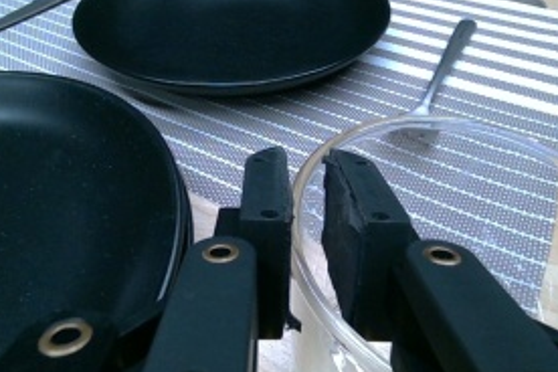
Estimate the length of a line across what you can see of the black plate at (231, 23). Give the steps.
Actual size ≈ 19.9 cm
Edges: (73, 22), (387, 22)
Size in the image = 387 - 73 = 314 px
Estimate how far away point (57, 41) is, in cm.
31.9
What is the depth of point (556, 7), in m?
0.351
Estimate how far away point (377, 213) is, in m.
0.080
